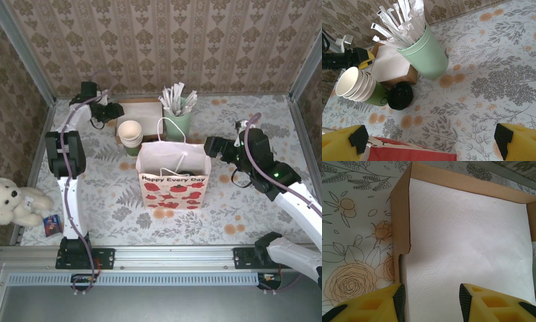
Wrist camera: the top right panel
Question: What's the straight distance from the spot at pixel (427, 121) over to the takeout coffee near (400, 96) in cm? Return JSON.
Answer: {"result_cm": 12.7}

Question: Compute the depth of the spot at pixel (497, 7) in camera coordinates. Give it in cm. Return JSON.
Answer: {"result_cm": 44.5}

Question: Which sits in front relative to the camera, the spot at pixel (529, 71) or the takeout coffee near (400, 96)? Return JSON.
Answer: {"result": "spot at pixel (529, 71)"}

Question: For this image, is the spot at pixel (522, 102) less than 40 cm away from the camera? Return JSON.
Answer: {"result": true}

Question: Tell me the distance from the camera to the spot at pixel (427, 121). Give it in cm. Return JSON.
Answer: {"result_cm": 36.9}

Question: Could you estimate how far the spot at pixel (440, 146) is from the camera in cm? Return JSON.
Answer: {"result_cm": 32.5}

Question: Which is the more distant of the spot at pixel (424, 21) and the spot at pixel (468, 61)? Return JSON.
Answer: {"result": "spot at pixel (468, 61)"}

